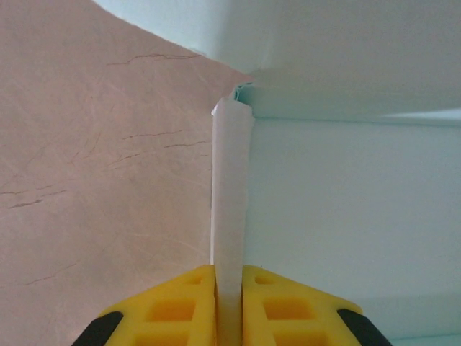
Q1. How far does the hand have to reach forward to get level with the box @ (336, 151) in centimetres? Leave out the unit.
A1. 4.1

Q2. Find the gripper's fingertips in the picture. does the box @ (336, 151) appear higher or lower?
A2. higher

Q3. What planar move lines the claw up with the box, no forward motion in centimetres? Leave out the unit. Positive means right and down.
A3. (+4.5, -3.0)

